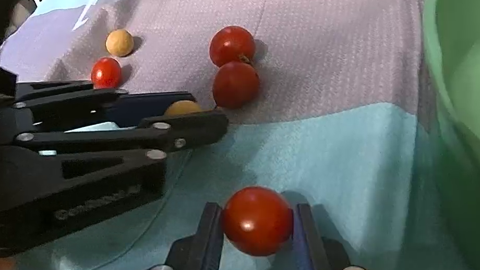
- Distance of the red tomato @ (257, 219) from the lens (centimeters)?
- 11.2 cm.
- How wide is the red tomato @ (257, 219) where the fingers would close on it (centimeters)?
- 2.6 cm.
